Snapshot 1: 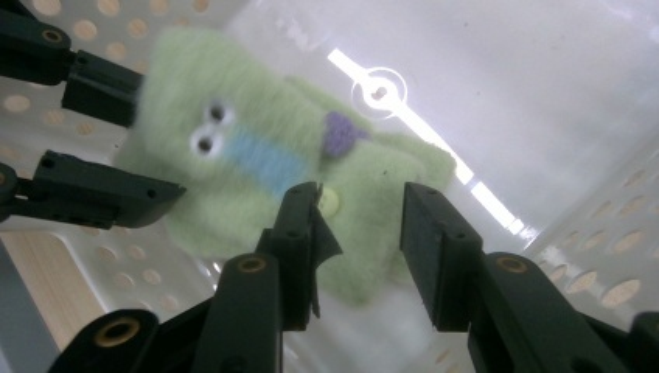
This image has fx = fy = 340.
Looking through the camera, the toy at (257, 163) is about 12.4 centimetres away.
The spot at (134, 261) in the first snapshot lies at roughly 15.6 centimetres from the camera.
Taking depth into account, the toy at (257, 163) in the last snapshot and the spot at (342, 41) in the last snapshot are 9.3 centimetres apart.
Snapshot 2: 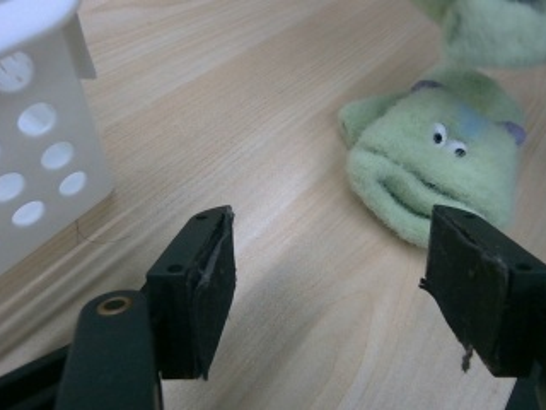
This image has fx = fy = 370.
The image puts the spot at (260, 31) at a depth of 21.4 centimetres.
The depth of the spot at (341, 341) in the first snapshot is 15.3 centimetres.
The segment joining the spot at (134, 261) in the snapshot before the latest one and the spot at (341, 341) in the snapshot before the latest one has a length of 10.2 centimetres.
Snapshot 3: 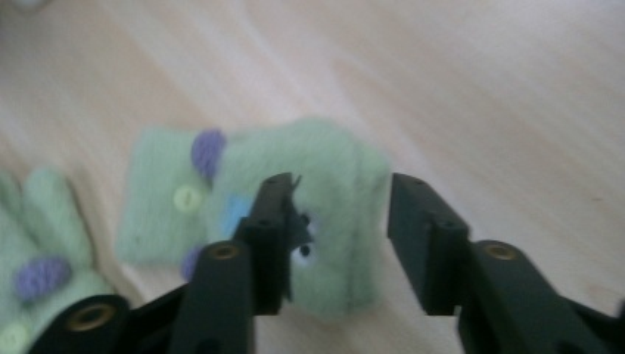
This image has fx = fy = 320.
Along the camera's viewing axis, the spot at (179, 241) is 14.4 centimetres out.
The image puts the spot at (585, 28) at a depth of 15.5 centimetres.
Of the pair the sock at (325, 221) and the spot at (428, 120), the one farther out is the spot at (428, 120).
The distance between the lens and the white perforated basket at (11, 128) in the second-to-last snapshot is 9.3 centimetres.
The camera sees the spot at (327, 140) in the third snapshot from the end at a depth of 12.6 centimetres.
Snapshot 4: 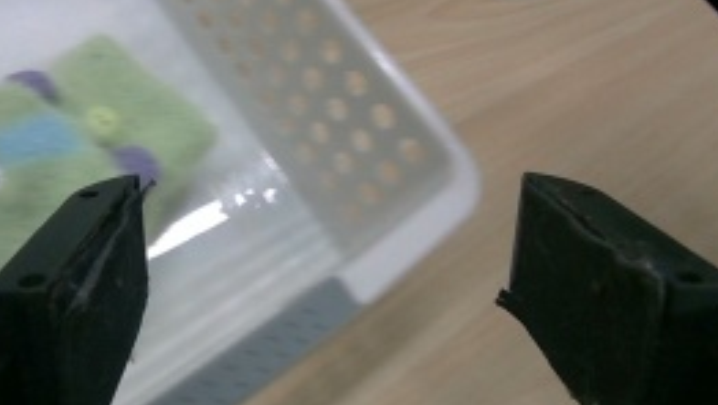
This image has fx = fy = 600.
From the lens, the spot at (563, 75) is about 37.7 centimetres away.
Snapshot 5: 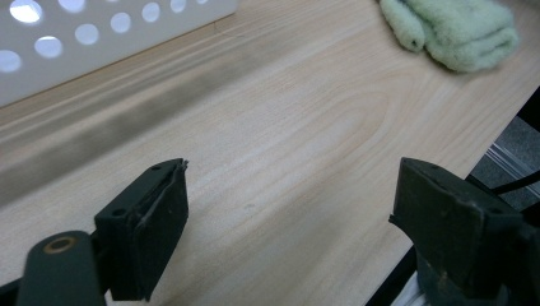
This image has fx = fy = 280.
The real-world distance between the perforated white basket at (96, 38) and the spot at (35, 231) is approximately 8.1 centimetres.
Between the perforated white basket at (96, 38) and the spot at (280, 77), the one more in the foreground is the perforated white basket at (96, 38).
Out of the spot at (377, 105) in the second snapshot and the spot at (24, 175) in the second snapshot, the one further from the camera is the spot at (377, 105) in the second snapshot.
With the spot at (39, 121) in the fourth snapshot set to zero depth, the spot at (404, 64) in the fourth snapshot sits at 14.6 centimetres.
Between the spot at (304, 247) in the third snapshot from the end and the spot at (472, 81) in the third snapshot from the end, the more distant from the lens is the spot at (472, 81) in the third snapshot from the end.
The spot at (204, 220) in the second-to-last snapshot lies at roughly 23.4 centimetres from the camera.
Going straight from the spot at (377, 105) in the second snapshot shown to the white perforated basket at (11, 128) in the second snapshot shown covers 14.2 centimetres.
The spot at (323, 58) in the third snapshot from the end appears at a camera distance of 16.1 centimetres.
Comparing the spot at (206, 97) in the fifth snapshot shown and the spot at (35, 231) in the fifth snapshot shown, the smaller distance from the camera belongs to the spot at (35, 231) in the fifth snapshot shown.
